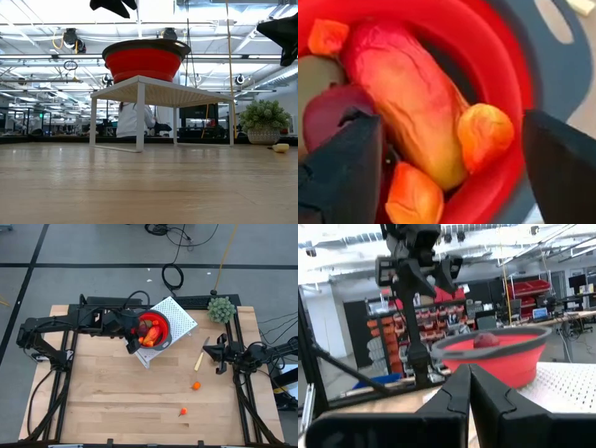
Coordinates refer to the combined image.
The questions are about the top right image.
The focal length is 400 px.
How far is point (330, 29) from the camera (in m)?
0.264
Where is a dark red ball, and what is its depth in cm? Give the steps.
Location: (339, 111)
Endpoints: (303, 129), (365, 94)
Apparent size = √((365 − 303)² + (129 − 94)²) = 71 px
Physical size ≈ 3.5 cm
Depth = focal length × physical size / apparent size = 400 × 3.5 / 71 = 19.7 cm
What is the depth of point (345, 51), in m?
0.258
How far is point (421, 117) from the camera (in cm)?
22.7
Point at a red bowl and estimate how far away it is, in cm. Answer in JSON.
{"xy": [494, 51], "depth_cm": 24.6}
